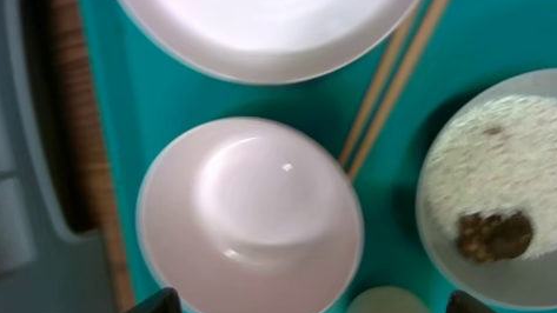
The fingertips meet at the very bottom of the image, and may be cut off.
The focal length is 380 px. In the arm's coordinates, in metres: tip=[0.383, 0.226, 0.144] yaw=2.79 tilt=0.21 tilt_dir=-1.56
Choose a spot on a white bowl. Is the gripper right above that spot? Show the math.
White bowl: at (263, 20)
Where the gripper would land: (329, 176)
Error right in the picture ≈ -0.040 m
Error up in the picture ≈ 0.089 m
Picture right, in the arm's axes = (cos(yaw), sin(yaw)) = (cos(2.79), sin(2.79)) = (-0.939, 0.344)
Picture up, in the arm's axes = (-sin(yaw), cos(yaw)) = (-0.344, -0.939)
Move = error right × picture right + error up × picture up = -0.040 × (-0.939, 0.344) + 0.089 × (-0.344, -0.939) = (0.007, -0.097) m
New position = tip + move = (0.383, 0.226) + (0.007, -0.097) = (0.390, 0.129) m
Length of the move = √(0.007² + (-0.097)²) = 0.097 m
Lined up (within 0.02 m)? 0.097 ≥ 0.02, so no
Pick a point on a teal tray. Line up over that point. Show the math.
Teal tray: at (541, 14)
Where the gripper would land: (329, 176)
Error right in the picture ≈ 0.112 m
Error up in the picture ≈ 0.091 m
Picture right, in the arm's axes = (cos(yaw), sin(yaw)) = (cos(2.79), sin(2.79)) = (-0.939, 0.344)
Picture up, in the arm's axes = (-sin(yaw), cos(yaw)) = (-0.344, -0.939)
Move = error right × picture right + error up × picture up = 0.112 × (-0.939, 0.344) + 0.091 × (-0.344, -0.939) = (-0.136, -0.047) m
New position = tip + move = (0.383, 0.226) + (-0.136, -0.047) = (0.247, 0.179) m
Length of the move = √((-0.136)² + (-0.047)²) = 0.144 m
Lined up before the move (within 0.02 m)? 0.144 ≥ 0.02, so no
